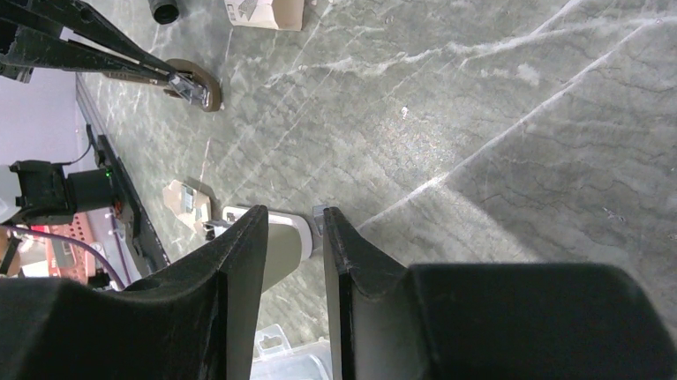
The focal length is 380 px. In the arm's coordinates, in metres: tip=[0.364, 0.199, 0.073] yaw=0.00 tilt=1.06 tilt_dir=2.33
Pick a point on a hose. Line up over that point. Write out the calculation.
Hose: pixel (169, 14)
Spot straight below the gripper: (396, 190)
Error right in the image ≈ -0.239 m
Error up in the image ≈ 0.117 m
Image right, in the arm's axes = (cos(yaw), sin(yaw)) = (cos(0.00), sin(0.00)) = (1.000, 0.000)
Image up, in the arm's axes = (-sin(yaw), cos(yaw)) = (0.000, 1.000)
Move = error right * image right + error up * image up = -0.239 * (1.000, 0.000) + 0.117 * (0.000, 1.000) = (-0.239, 0.117) m
New position = tip + move = (0.364, 0.199) + (-0.239, 0.117) = (0.125, 0.316) m
Length of the move = sqrt((-0.239)^2 + 0.117^2) = 0.266 m
Lined up to begin with (within 0.02 m)? 0.266 >= 0.02, so no
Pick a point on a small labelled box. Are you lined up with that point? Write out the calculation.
Small labelled box: pixel (265, 0)
Spot straight below the gripper: (396, 190)
Error right in the image ≈ -0.073 m
Error up in the image ≈ 0.097 m
Image right, in the arm's axes = (cos(yaw), sin(yaw)) = (cos(0.00), sin(0.00)) = (1.000, 0.000)
Image up, in the arm's axes = (-sin(yaw), cos(yaw)) = (0.000, 1.000)
Move = error right * image right + error up * image up = -0.073 * (1.000, 0.000) + 0.097 * (0.000, 1.000) = (-0.073, 0.097) m
New position = tip + move = (0.364, 0.199) + (-0.073, 0.097) = (0.291, 0.296) m
Length of the move = sqrt((-0.073)^2 + 0.097^2) = 0.121 m
Lined up (within 0.02 m)? 0.121 >= 0.02, so no
